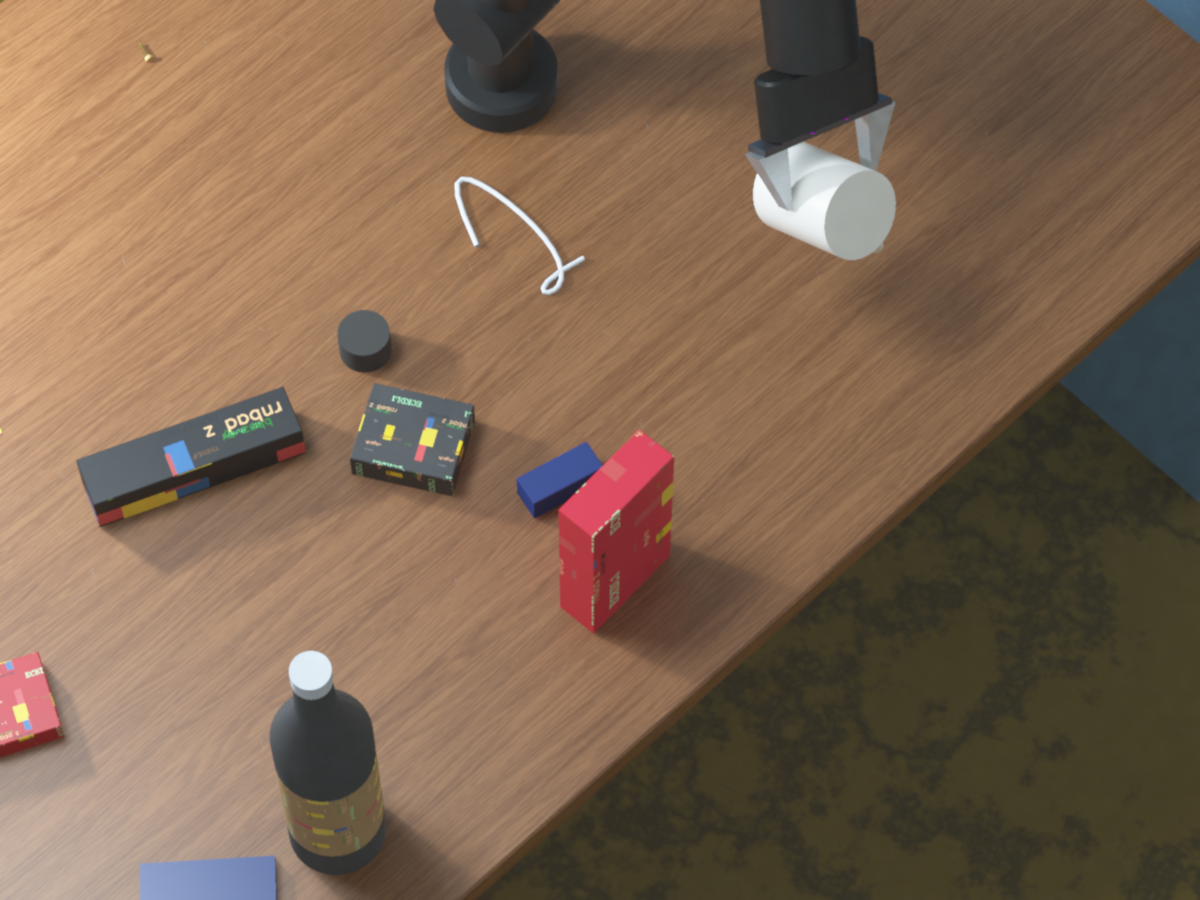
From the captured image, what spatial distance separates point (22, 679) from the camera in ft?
9.056

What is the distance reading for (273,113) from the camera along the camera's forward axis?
3035 millimetres

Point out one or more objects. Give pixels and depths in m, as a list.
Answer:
- box [412,439]: 2.853 m
- bottle [327,771]: 2.537 m

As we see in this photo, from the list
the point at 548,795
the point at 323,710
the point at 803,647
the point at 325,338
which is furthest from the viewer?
the point at 803,647

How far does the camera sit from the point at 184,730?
2764 mm

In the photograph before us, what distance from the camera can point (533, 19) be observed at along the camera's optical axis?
2918 millimetres

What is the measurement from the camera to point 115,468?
2.827 m

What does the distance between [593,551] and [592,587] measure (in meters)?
0.065

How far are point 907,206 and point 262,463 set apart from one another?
1.954 ft

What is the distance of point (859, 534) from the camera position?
9.339 ft

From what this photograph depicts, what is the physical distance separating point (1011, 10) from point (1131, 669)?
0.782 meters

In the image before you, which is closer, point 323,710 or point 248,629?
point 323,710

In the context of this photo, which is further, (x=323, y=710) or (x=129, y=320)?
(x=129, y=320)

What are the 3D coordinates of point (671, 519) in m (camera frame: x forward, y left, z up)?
(2.778, -0.057, -0.055)

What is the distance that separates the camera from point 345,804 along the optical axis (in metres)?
2.589

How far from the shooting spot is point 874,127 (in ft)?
9.174

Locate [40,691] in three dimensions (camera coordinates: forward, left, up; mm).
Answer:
(2755, 440, -190)

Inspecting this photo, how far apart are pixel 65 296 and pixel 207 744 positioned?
1.416 feet
